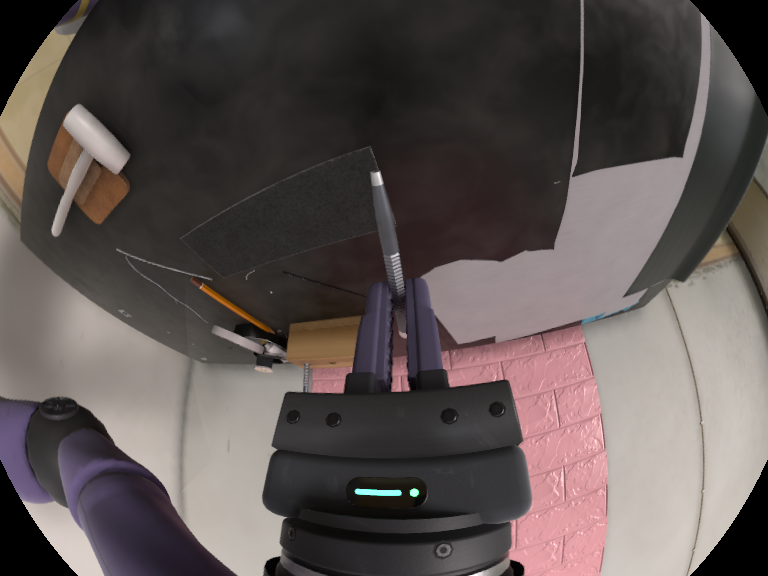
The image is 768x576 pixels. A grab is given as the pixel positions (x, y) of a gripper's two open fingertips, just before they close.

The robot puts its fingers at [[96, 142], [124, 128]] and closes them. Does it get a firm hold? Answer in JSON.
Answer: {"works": true}

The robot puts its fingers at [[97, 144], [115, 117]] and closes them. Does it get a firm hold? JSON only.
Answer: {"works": true}

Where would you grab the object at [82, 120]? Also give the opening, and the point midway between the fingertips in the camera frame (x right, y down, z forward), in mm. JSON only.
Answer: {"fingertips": [[82, 90], [132, 170]], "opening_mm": 83, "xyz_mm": [-190, -107, 70]}

